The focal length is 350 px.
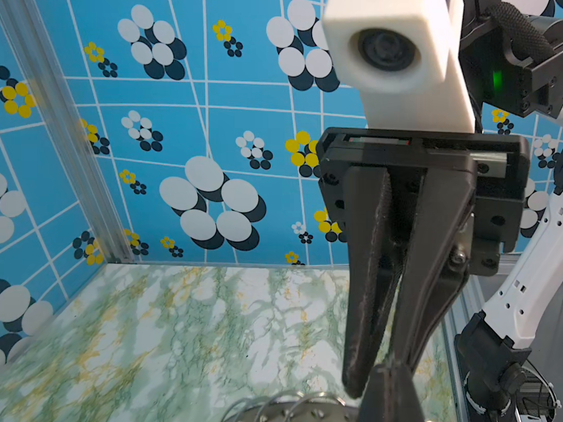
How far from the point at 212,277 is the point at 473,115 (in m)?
0.714

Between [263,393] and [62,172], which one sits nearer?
[263,393]

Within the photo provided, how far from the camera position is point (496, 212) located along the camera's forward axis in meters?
0.145

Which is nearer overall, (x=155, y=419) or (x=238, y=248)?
(x=155, y=419)

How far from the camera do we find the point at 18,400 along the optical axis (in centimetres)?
66.2

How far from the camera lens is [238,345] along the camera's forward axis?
66.3 cm

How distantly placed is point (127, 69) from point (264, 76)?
24.0cm

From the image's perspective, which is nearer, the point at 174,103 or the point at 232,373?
the point at 232,373

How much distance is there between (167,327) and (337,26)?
0.700 m

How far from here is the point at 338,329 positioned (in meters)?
0.645

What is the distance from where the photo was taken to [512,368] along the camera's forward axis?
39.9cm

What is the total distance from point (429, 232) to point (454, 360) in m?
0.538

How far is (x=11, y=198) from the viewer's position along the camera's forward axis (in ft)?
2.393

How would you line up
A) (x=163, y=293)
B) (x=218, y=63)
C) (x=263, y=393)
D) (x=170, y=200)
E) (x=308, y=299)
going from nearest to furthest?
(x=263, y=393)
(x=218, y=63)
(x=308, y=299)
(x=163, y=293)
(x=170, y=200)

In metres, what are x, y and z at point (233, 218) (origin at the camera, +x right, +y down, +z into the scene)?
(-0.093, 0.011, 0.836)

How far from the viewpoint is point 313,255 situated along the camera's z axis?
0.837 m

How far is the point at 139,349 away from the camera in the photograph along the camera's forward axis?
0.695m

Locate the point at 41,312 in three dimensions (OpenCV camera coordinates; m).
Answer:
(-0.409, 0.166, 0.805)

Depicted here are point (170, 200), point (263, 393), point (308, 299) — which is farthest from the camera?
point (170, 200)

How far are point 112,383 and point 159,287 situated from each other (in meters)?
0.191

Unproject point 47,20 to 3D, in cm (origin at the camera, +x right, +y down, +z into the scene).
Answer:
(-36.8, -29.9, 69.5)

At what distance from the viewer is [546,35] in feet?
0.571

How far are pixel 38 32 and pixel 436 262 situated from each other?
2.549ft
